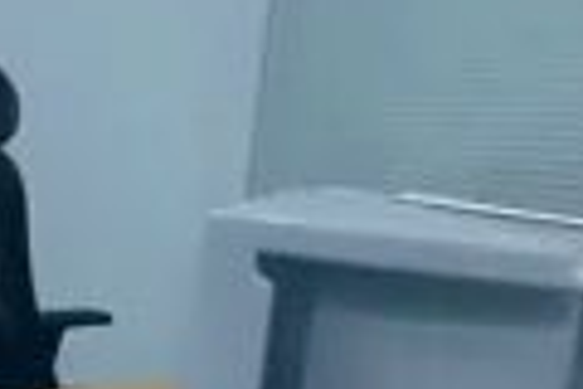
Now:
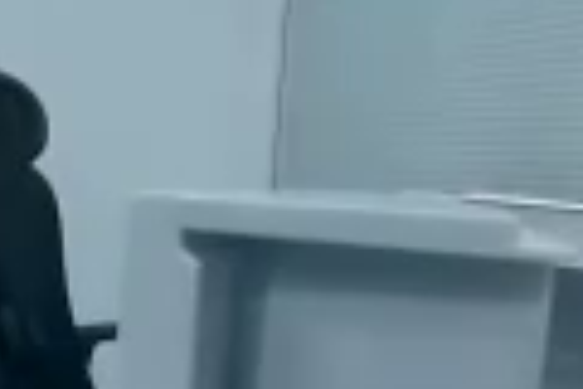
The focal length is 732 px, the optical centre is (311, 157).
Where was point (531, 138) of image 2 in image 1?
[504, 146]
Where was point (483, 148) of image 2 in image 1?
[456, 153]
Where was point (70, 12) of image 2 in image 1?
out of view
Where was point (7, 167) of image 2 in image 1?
out of view
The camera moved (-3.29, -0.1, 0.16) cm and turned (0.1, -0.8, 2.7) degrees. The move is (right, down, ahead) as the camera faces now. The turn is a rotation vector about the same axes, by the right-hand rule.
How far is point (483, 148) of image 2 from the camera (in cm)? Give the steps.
Same point in image 1: (456, 153)
Lens distortion: small
Without the rotation = (456, 153) rotated by (-0.1, 0.8, -2.7) degrees = (466, 147)
Parallax in x = 466 - 483 = -17 px
Pixels from centre = 466 - 311 = 155 px
Depth = (focal length * move right - pixels from centre * move ahead) / parallax = (732 * (-3.29) - 155 * 0.16) / (-17) = (-2408.28 - 24.8) / (-17) = -2433.08 / (-17) = 143.1 cm
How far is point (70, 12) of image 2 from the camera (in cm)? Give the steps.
Same point in image 1: out of view, so can't triangulate
Depth ~ 181.6 cm
